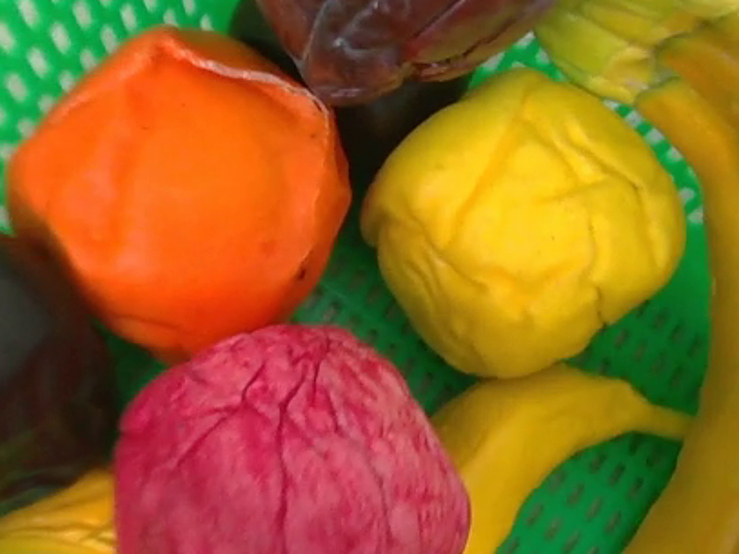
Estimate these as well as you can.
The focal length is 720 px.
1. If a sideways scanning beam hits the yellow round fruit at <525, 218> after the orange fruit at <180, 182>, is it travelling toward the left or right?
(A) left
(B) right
B
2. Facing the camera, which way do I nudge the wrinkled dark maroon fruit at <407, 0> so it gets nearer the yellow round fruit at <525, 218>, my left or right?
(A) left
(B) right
A
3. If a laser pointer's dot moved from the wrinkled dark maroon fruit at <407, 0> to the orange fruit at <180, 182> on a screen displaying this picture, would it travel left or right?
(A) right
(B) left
B
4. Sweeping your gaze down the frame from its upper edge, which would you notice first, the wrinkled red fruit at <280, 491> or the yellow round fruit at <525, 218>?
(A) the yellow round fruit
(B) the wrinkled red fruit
A
